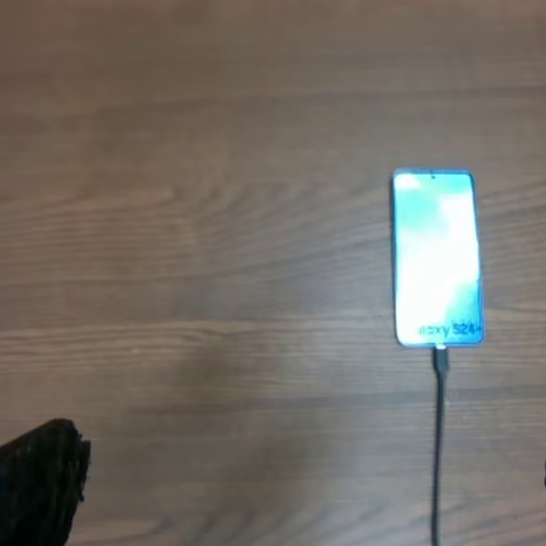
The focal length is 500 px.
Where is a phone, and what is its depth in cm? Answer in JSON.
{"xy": [439, 293], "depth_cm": 43.5}
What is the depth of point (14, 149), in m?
0.456
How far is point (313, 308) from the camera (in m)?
0.438
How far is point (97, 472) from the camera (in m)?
0.410
